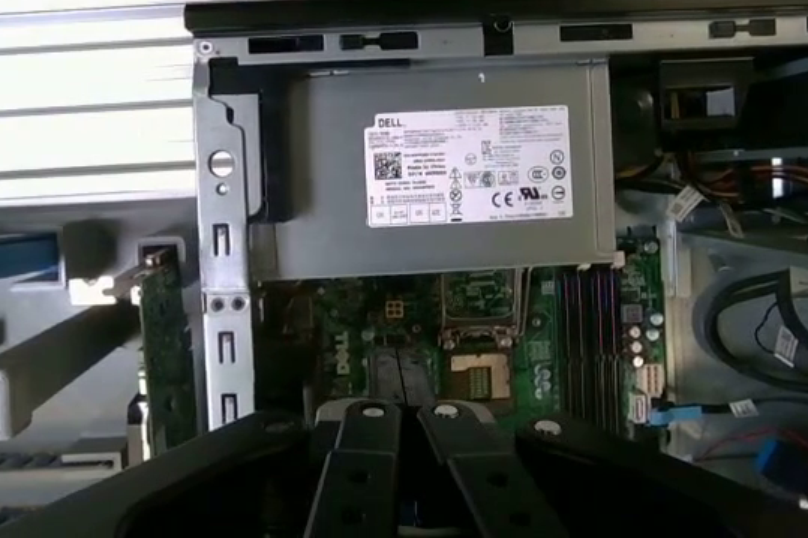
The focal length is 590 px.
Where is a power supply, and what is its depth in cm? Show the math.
Location: (442, 180)
Opposite edges: (292, 172), (611, 156)
Size in the image = √((611 − 292)² + (172 − 156)²) = 319 px
Actual size ≈ 12.1 cm
Depth = focal length × actual size ÷ size in the image = 590 × 12.1 ÷ 319 = 22.4 cm
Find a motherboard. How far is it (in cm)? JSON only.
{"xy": [368, 330], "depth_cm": 35.9}
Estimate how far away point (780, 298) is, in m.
0.358
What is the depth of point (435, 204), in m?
0.223
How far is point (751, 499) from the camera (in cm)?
8.2
